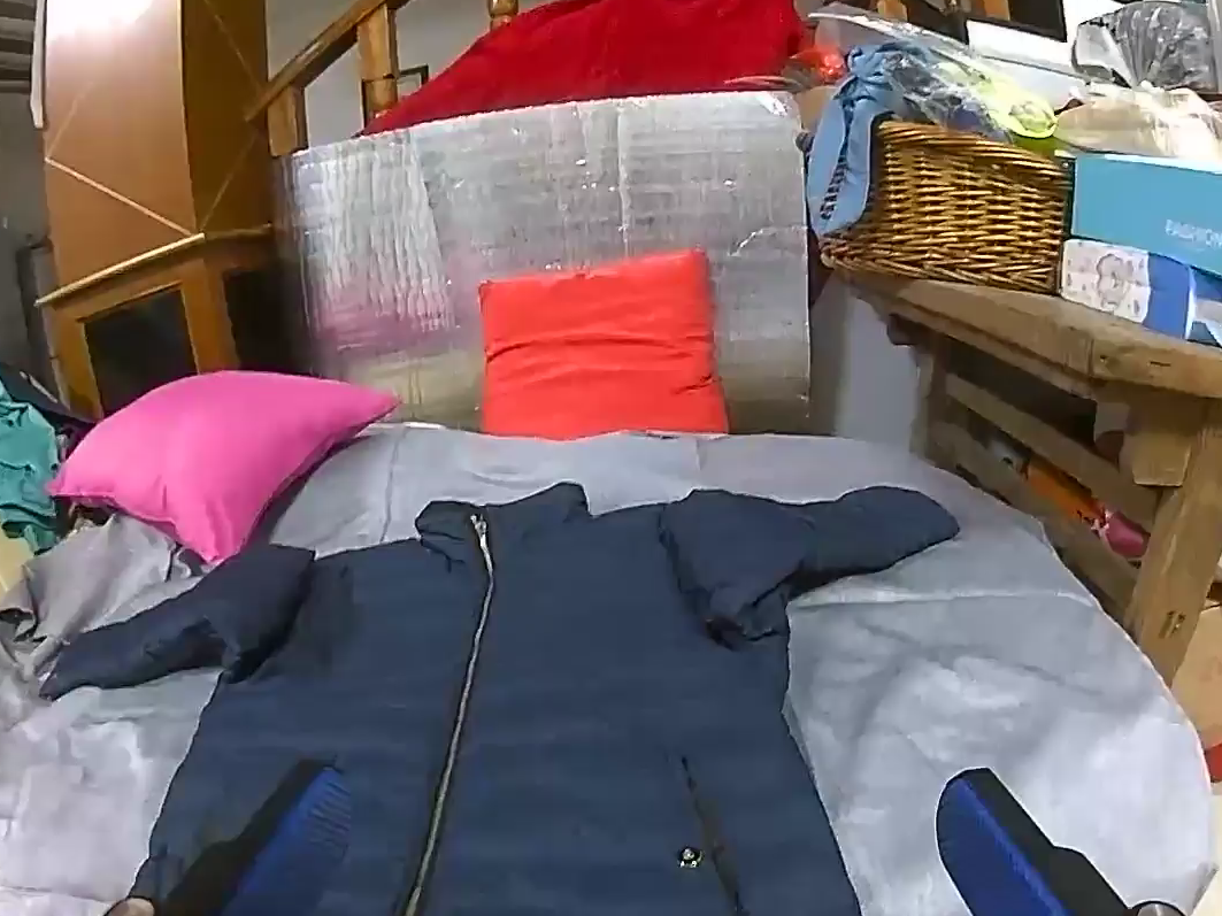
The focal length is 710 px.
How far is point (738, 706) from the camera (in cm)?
47.6
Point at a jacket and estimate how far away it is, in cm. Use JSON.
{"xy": [496, 795], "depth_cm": 42.0}
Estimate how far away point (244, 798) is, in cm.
41.0
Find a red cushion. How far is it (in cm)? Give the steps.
Pixel: (584, 349)
Edges: (486, 349), (713, 340)
Size in pixels = √((713 − 486)² + (349 − 340)²) = 227 px
Real size ≈ 39.7 cm
Depth = focal length × real size ÷ size in pixels = 710 × 39.7 ÷ 227 = 124.2 cm
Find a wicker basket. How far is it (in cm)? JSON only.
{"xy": [968, 209], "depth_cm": 75.6}
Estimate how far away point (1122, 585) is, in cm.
73.6
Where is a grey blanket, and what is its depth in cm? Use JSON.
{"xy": [968, 655], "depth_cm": 52.0}
